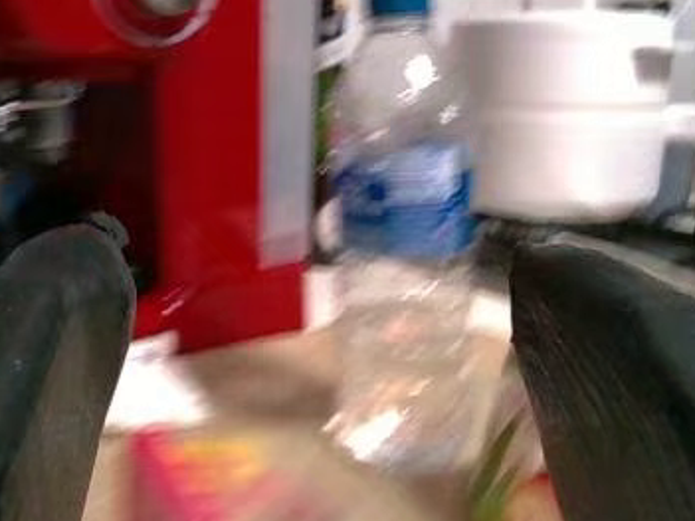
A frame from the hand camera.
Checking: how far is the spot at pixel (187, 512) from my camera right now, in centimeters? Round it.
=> About 23 centimeters.
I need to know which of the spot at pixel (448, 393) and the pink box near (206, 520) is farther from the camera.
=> The spot at pixel (448, 393).
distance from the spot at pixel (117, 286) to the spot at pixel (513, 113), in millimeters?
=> About 644 millimeters.
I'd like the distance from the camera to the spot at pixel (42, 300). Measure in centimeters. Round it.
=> About 7 centimeters.
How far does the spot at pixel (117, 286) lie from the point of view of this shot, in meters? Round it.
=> About 0.09 meters.
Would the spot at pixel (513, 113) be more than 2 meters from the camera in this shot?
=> No.
